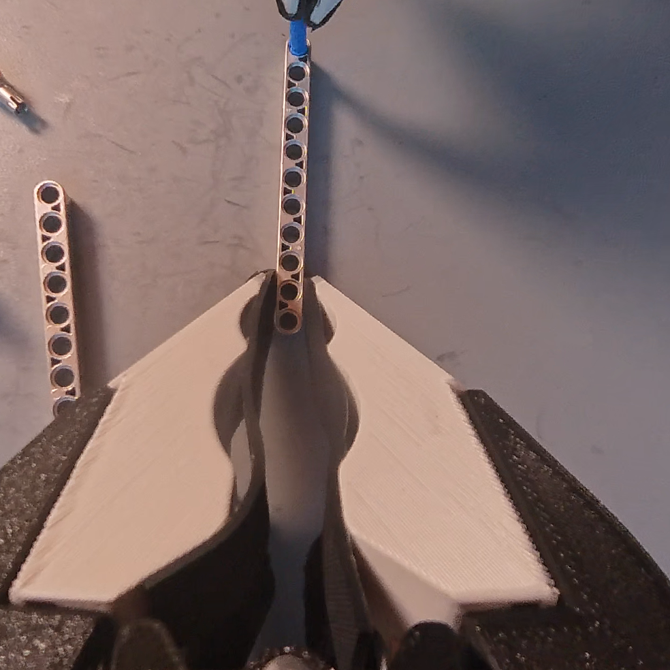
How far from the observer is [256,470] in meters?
0.141

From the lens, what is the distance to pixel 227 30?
6.46 inches

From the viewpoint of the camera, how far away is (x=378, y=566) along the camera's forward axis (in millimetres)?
68

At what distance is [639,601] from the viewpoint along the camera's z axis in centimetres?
6.6

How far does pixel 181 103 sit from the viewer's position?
15.8cm

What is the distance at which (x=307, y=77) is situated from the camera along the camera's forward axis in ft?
0.526

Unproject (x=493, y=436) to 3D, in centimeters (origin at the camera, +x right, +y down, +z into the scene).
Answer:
(2.4, 1.6, 8.9)

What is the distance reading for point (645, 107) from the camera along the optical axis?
0.188 m

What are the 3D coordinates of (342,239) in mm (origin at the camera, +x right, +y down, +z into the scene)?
(1, -27, 161)

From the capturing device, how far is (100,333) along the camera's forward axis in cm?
14.2

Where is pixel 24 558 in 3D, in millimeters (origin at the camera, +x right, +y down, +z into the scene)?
(-39, 28, 65)

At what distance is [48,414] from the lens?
0.448ft
